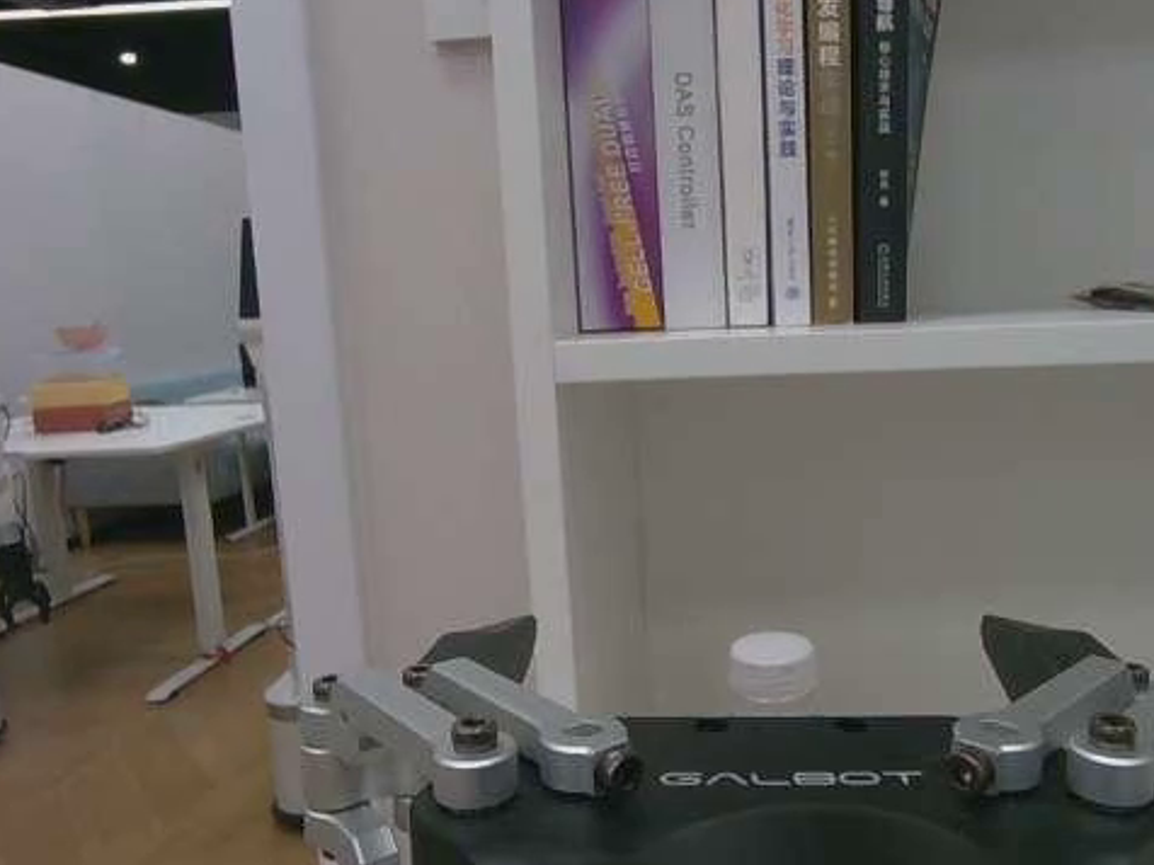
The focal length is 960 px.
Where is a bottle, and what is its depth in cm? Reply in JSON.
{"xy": [769, 662], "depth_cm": 42.2}
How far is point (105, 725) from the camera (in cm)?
255.5
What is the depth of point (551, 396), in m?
0.422
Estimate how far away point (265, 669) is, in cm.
283.3
